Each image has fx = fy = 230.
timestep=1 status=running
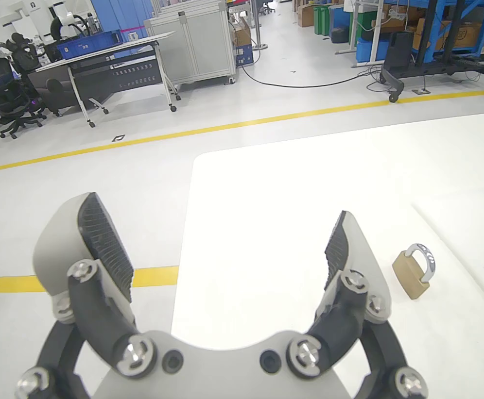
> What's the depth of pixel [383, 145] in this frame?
0.46 m
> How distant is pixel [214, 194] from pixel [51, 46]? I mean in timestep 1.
3.87 m
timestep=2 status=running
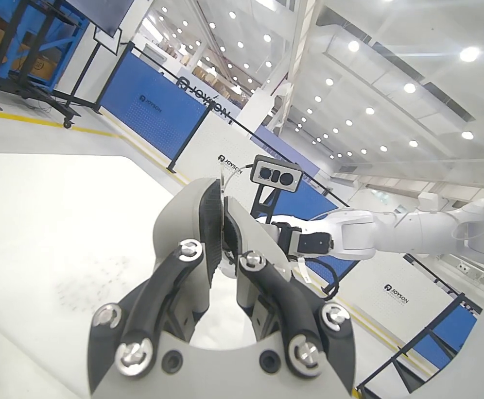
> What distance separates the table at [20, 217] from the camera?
0.32 m
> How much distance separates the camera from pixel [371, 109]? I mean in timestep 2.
5.43 m
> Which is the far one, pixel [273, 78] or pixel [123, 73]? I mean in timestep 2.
pixel [273, 78]
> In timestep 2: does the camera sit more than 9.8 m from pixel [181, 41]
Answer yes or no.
no
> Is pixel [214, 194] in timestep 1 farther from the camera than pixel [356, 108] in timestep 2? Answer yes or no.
no
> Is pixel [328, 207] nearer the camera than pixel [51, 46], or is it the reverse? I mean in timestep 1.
pixel [328, 207]
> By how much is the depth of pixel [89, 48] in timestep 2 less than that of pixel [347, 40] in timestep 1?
1.34 m
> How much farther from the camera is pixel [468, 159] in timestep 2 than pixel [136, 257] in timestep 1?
3.56 m
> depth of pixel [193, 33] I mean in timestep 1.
2.92 m
